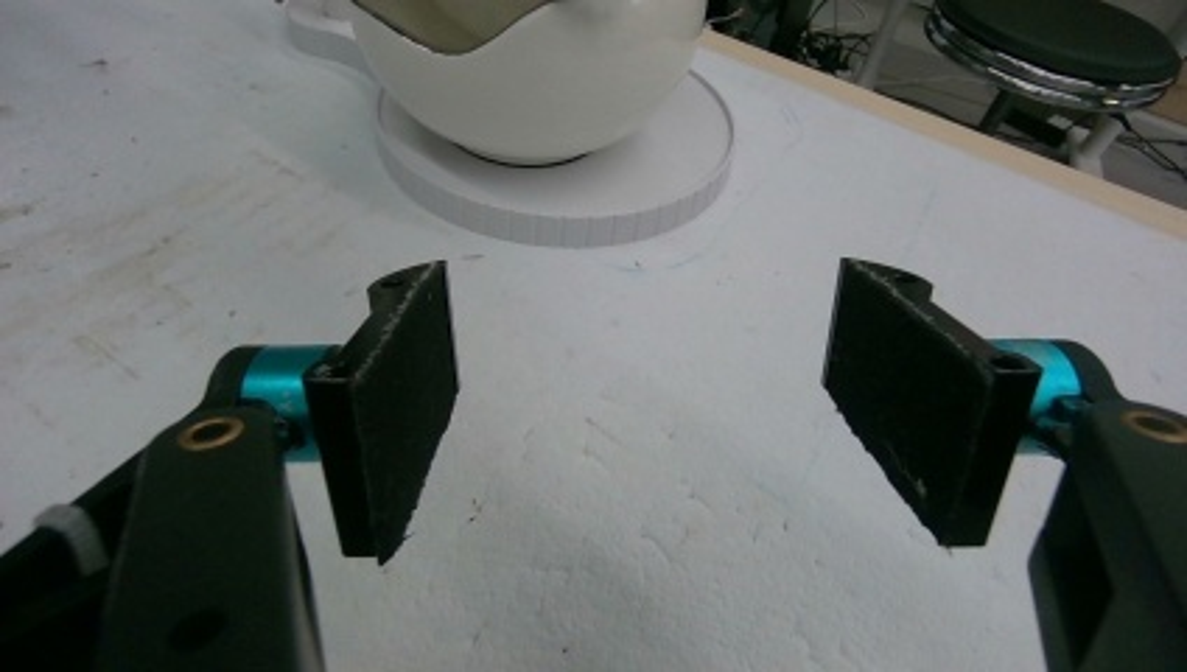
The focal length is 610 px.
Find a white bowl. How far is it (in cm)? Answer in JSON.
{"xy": [541, 91], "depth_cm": 20.0}
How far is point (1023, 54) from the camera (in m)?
0.772
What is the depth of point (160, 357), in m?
0.189
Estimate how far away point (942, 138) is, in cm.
33.3
